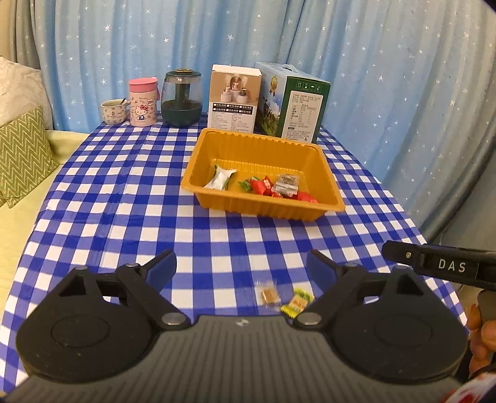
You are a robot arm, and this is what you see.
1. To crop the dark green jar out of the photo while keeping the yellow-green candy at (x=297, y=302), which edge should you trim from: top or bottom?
top
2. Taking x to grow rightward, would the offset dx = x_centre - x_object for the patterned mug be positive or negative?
positive
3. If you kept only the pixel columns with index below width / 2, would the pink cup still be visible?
yes
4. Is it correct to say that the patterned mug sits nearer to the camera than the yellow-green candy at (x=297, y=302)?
no
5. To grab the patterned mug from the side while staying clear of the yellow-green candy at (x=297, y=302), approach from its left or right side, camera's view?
left
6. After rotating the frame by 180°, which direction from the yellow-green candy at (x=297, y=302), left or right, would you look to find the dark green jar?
right
